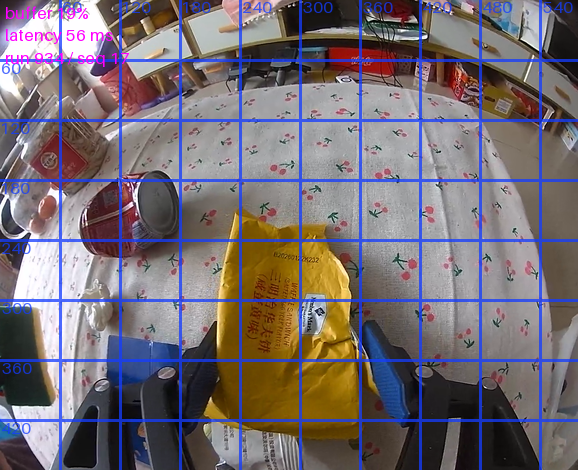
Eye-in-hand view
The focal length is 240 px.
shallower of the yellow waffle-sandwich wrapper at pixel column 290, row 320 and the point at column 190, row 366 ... the point at column 190, row 366
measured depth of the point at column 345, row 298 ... 0.112 m
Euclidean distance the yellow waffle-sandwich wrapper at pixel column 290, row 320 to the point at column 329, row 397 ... 0.039 m
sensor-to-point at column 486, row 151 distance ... 0.170 m
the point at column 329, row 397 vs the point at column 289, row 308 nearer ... the point at column 329, row 397
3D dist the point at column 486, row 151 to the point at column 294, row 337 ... 0.247 m
